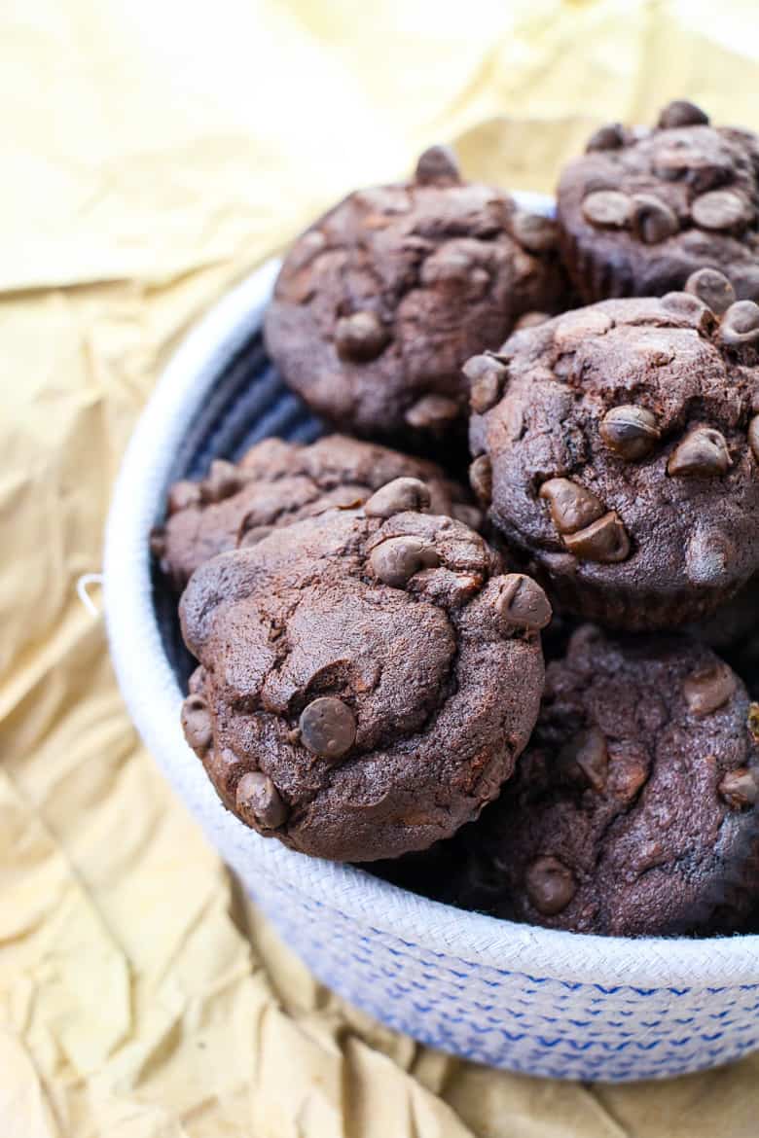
Q: What's the camera's distance to the chocolate chip near <601, 541> in centimeters?
A: 32.2 cm
Q: Depth estimate for the dark brown baked crust near <361, 677>, please. Report lengths in centimeters.
A: 31.3 cm
Q: How far would I have to move to get from the spot at pixel <490, 696> to the spot at pixel <310, 263> in a straight line in centimeters?
A: 14.6 cm
